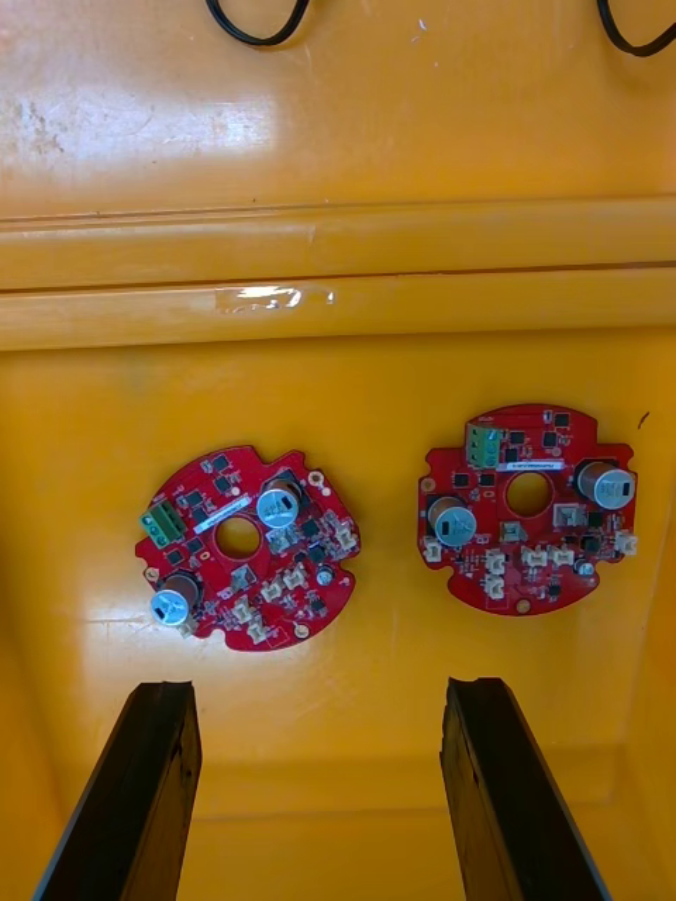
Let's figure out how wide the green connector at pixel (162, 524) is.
14 millimeters
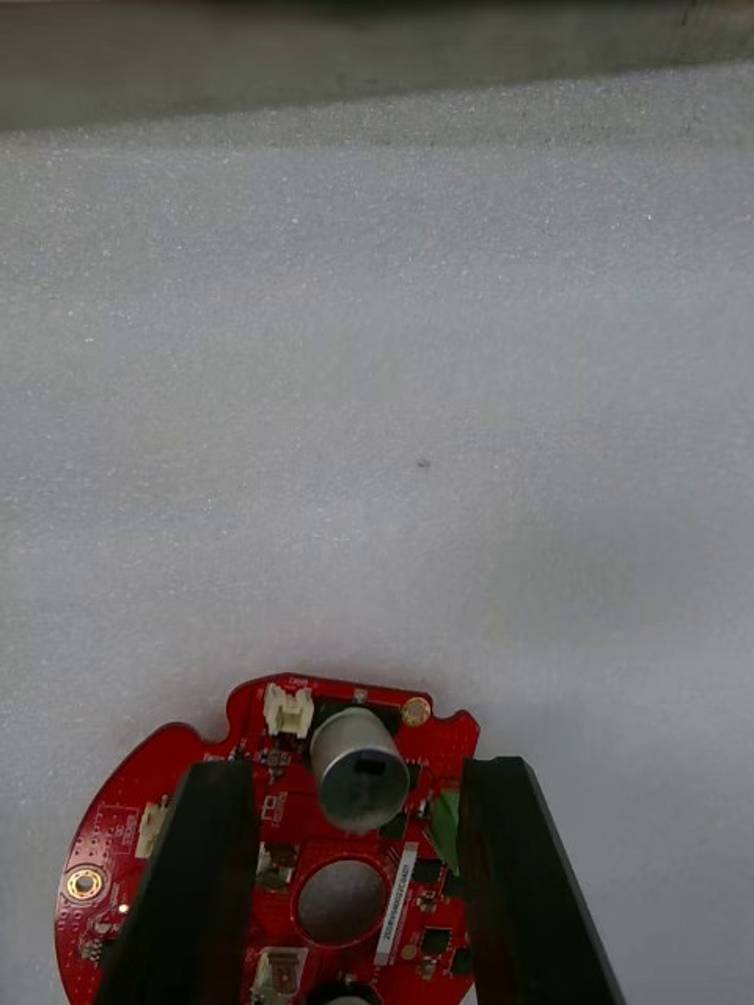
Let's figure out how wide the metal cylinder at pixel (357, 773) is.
15 millimeters
